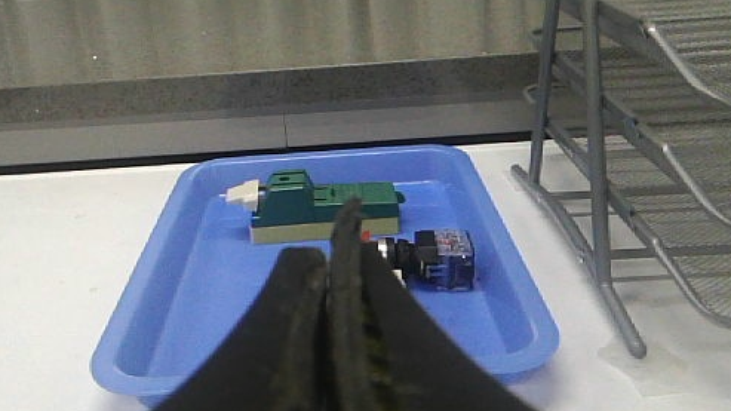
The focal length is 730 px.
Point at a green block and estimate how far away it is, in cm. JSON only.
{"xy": [325, 209], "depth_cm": 57.1}
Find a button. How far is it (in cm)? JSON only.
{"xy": [429, 254], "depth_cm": 49.5}
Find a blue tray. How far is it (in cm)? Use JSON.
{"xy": [194, 291], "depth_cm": 52.0}
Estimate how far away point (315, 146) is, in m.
0.77
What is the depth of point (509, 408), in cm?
7.1
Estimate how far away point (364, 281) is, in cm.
10.3
